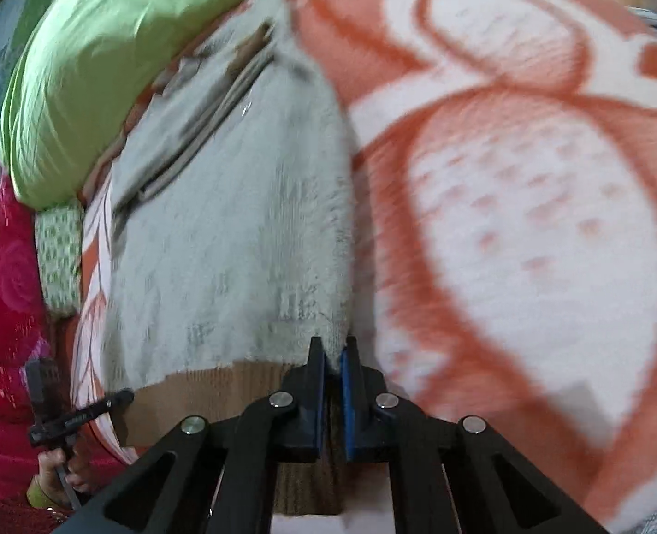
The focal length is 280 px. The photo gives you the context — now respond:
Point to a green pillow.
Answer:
(103, 61)

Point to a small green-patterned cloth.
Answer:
(59,254)

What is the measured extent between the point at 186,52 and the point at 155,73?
68 millimetres

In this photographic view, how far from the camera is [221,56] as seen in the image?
0.992 ft

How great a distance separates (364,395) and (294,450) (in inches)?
1.14

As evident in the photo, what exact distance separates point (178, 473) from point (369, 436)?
5.3 cm

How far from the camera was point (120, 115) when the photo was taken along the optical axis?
37.3 centimetres

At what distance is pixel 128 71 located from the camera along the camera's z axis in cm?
29.6

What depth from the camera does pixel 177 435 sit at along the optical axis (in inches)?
2.38

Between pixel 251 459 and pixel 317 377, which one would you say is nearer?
pixel 251 459

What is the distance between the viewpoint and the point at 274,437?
0.225 ft

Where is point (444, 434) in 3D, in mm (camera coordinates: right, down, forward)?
(34, 49, 67)

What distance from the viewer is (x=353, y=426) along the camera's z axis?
72 mm

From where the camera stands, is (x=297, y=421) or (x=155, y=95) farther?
(x=155, y=95)

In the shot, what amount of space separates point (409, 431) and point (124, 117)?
0.62m

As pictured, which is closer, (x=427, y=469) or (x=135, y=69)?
(x=427, y=469)

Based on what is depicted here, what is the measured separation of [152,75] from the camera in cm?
32.8

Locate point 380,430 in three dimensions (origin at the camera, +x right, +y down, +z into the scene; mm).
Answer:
(15, 48, 71)

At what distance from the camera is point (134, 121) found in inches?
15.86

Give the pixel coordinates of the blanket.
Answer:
[541,245]
